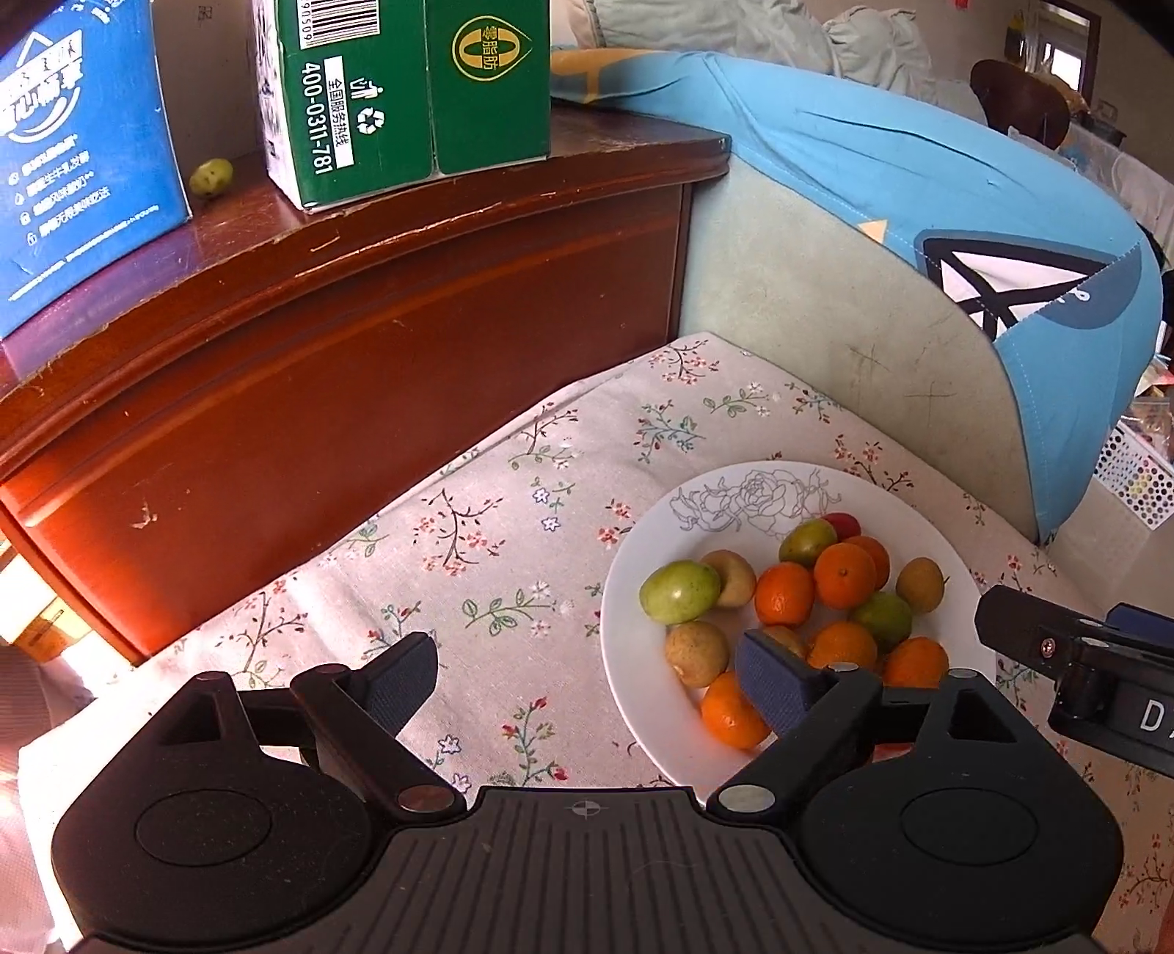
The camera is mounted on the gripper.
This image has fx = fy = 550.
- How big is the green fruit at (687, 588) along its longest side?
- 3.6 cm
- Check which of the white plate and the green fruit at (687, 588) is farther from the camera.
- The white plate
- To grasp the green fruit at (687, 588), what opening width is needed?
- 2.6 cm
